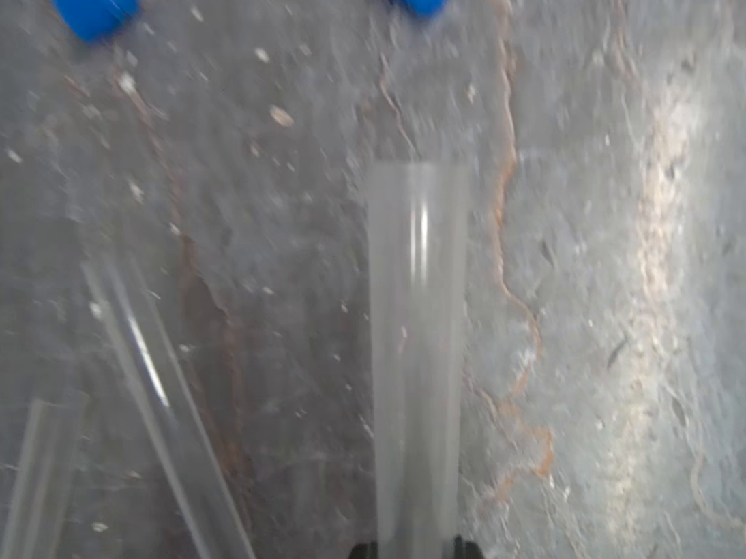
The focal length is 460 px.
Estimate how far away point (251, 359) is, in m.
0.149
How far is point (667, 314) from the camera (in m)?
0.133
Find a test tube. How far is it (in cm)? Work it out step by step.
Position in the image: (144, 355)
Endpoints: (173, 494), (222, 475)
Size in the image = sqrt((222 - 173)**2 + (494 - 475)**2) = 53 px
Physical size ~ 1.9 cm
Depth = focal length * physical size / size in the image = 460 * 1.9 / 53 = 16.5 cm
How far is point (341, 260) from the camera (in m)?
0.144
